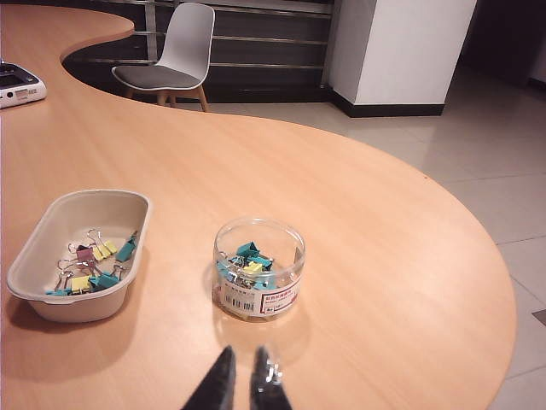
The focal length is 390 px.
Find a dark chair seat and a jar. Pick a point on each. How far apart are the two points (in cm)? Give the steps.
Dark chair seat: pixel (147, 77), depth: about 215.2 cm
Jar: pixel (258, 251), depth: about 45.7 cm
Difference across the image: about 102.9 cm
Depth difference = 215.2 - 45.7 = 169.5 cm
Straight-line distance = sqrt(difference across the image^2 + depth difference^2) = sqrt(102.9^2 + 169.5^2) = 198.3 cm
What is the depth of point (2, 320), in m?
0.374
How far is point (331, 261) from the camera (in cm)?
50.2
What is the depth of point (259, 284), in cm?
38.1
